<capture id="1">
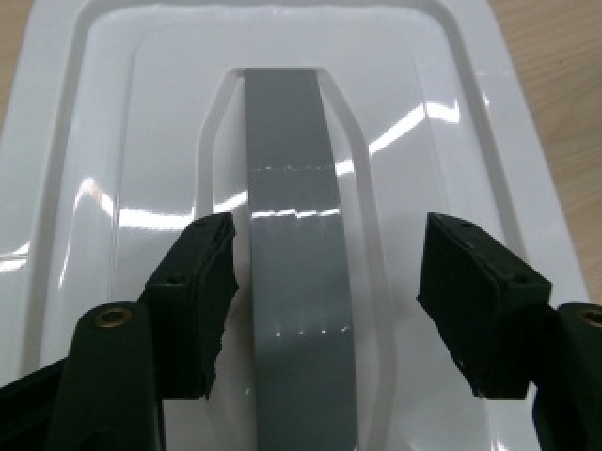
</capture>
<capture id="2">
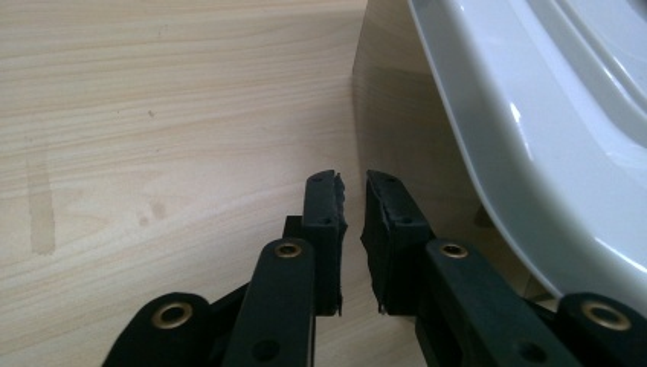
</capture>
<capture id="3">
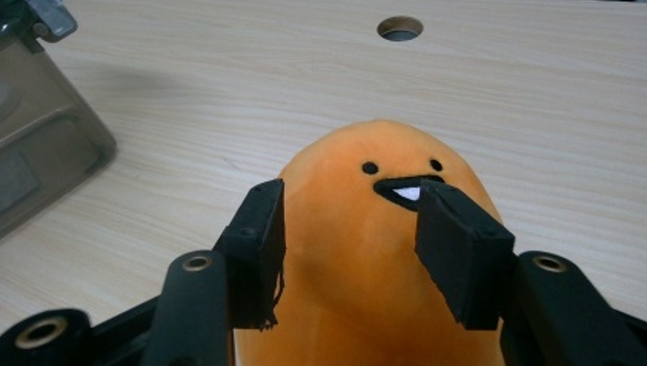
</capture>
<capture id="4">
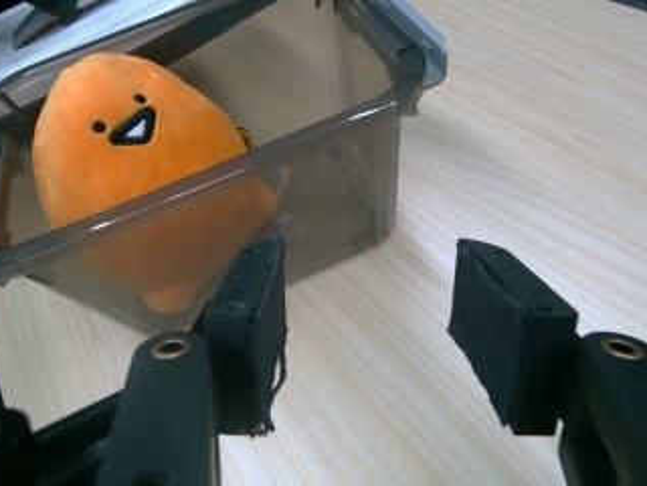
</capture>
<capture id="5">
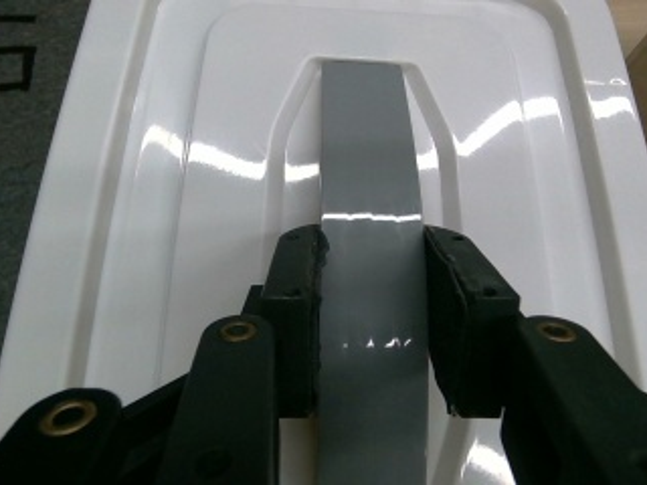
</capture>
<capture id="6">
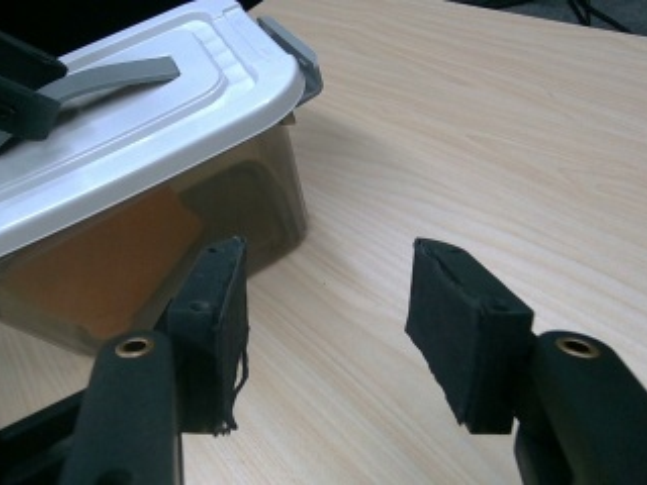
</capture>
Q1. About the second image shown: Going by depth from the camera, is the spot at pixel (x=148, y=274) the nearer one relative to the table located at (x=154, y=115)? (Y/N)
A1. Y

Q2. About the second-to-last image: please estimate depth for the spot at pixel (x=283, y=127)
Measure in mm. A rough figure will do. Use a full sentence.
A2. The spot at pixel (x=283, y=127) lies at roughly 139 mm from the camera.

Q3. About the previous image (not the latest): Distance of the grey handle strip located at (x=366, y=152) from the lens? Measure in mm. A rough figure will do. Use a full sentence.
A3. The grey handle strip located at (x=366, y=152) lies at roughly 116 mm from the camera.

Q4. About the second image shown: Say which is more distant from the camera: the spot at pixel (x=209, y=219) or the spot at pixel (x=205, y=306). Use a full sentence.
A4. Of the spot at pixel (x=209, y=219) and the spot at pixel (x=205, y=306), the one farther from the camera is the spot at pixel (x=209, y=219).

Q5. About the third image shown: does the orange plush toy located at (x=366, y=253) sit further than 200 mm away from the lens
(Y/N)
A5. N

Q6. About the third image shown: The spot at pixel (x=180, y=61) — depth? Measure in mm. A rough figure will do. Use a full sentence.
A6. The depth of the spot at pixel (x=180, y=61) is 379 mm.

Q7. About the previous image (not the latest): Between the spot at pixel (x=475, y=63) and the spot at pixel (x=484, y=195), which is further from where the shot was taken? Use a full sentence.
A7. Of the spot at pixel (x=484, y=195) and the spot at pixel (x=475, y=63), the more remote from the camera is the spot at pixel (x=475, y=63).

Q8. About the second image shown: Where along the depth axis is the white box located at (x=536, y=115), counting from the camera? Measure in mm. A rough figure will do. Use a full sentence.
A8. The distance from the camera to the white box located at (x=536, y=115) is 79 mm.

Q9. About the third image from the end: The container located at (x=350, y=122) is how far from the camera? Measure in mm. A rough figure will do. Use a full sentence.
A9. The container located at (x=350, y=122) is at a depth of 192 mm.

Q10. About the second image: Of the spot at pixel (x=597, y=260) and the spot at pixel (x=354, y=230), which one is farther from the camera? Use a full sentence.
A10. Depth comparison of the spot at pixel (x=354, y=230) and the spot at pixel (x=597, y=260): the farther is the spot at pixel (x=354, y=230).

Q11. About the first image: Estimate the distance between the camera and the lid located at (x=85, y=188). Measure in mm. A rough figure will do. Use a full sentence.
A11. The distance between the lens and the lid located at (x=85, y=188) is 112 mm.

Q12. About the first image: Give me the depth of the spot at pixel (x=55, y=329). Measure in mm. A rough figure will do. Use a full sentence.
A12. The distance between the camera and the spot at pixel (x=55, y=329) comes out to 100 mm.

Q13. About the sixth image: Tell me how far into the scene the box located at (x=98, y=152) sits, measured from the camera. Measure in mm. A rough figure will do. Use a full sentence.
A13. In camera coordinates, the box located at (x=98, y=152) has a depth of 209 mm.

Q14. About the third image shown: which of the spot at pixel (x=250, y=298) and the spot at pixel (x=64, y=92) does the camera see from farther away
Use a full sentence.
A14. Comparing the spot at pixel (x=64, y=92) and the spot at pixel (x=250, y=298), the more distant object is the spot at pixel (x=64, y=92).

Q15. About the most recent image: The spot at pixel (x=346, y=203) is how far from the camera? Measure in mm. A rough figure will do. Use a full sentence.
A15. Along the camera's viewing axis, the spot at pixel (x=346, y=203) is 341 mm out.

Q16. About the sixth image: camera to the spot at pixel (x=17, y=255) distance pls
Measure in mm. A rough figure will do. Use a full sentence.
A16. Relative to the camera, the spot at pixel (x=17, y=255) sits at a depth of 203 mm.

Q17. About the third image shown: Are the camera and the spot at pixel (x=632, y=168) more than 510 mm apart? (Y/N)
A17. N

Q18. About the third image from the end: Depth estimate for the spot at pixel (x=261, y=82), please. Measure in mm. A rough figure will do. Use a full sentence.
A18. The depth of the spot at pixel (x=261, y=82) is 331 mm.

